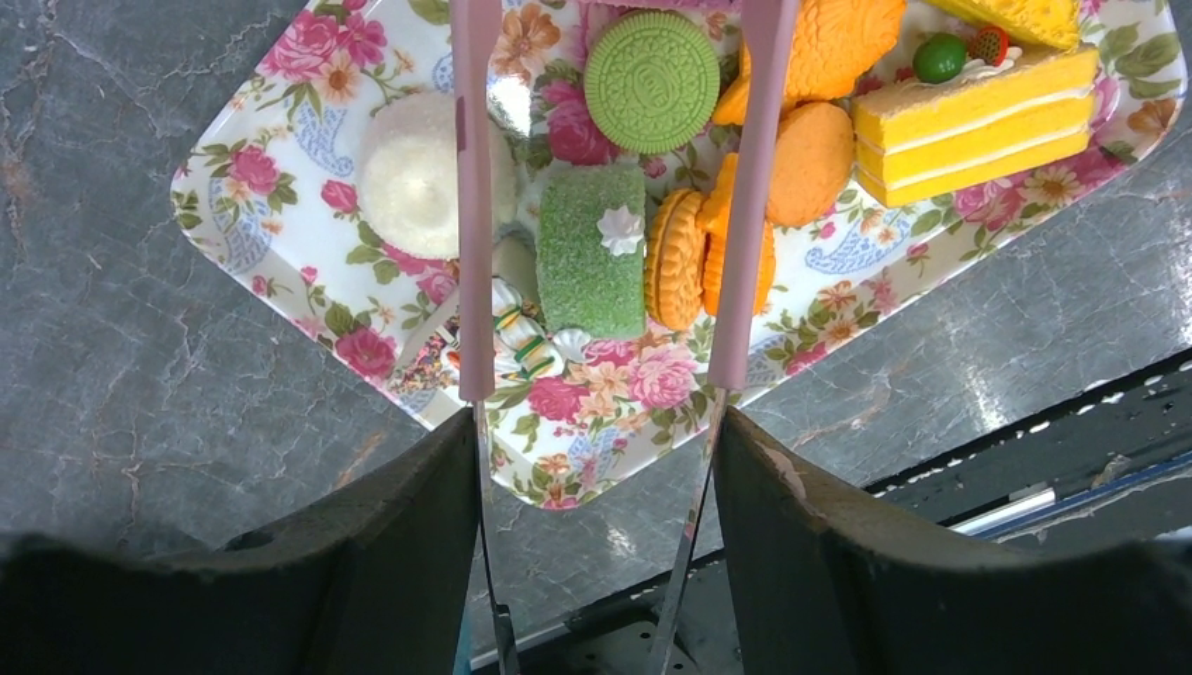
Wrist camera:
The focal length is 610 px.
Say which is more distant from the camera: the floral tray at (x=267, y=183) or the yellow cake slice at (x=977, y=113). Answer: The floral tray.
What is the length of the green sugared cake at (x=591, y=249) at its widest or tallest, whichever is longer? Answer: 5.6 cm.
How wide should I open the fingers to get around the green sugared cake at (x=591, y=249)? Answer: 3.3 cm.
What's the distance from my viewpoint to the white round cake at (x=415, y=173)? Answer: 19.2 cm.
Estimate the camera's range to the green round biscuit at (x=650, y=80). Answer: 19.6 cm.
